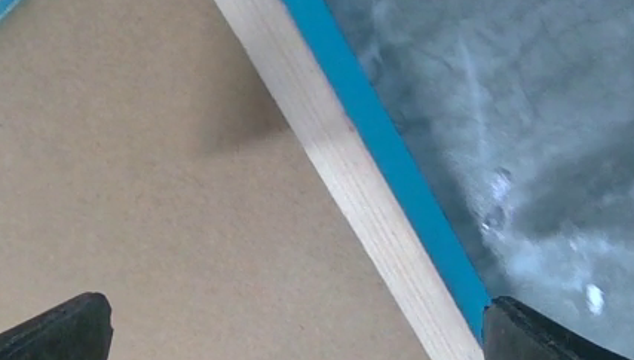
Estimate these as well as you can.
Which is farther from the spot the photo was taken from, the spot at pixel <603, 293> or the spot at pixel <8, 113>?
spot at pixel <8, 113>
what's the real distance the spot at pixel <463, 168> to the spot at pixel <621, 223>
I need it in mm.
40
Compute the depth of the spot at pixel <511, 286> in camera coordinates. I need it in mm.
172
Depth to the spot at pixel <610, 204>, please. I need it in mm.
153
